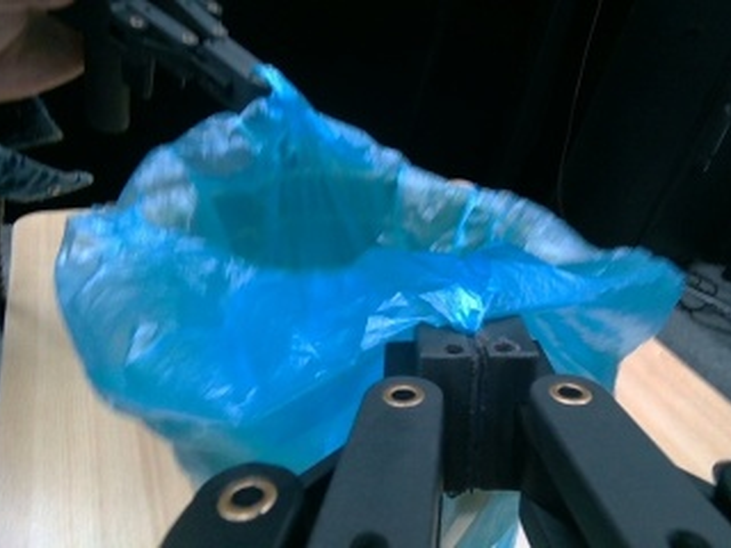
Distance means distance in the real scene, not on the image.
Going straight from the spot at column 154, row 131 to the spot at column 471, row 453 covers 1.33 m.
The depth of the spot at column 209, row 53 is 0.25 m.
For the spot at column 154, row 131 versus the spot at column 94, row 526, the deeper object is the spot at column 154, row 131.
Looking through the camera, the spot at column 471, row 453 is about 0.08 m away.
The spot at column 277, row 409 and the spot at column 521, row 409 are 0.05 m apart.
The actual distance between the spot at column 209, row 53 and the spot at column 145, row 505 is close to 0.28 m.
Looking at the spot at column 521, row 409 and the spot at column 277, row 409, the one further back is the spot at column 277, row 409.
